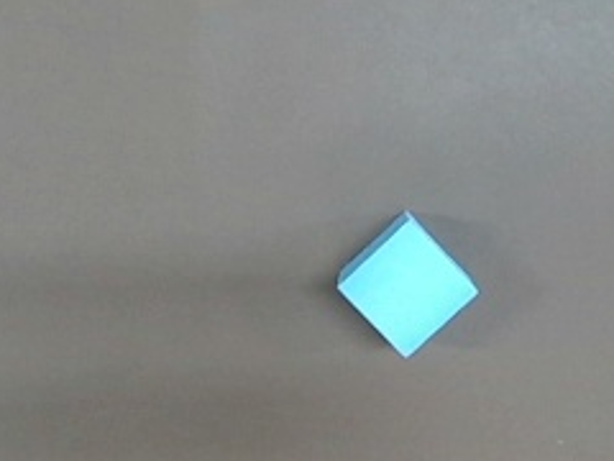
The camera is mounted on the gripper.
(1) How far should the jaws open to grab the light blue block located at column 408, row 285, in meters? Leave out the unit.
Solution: 0.061
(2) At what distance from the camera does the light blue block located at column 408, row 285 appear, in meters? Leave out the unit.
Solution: 0.591
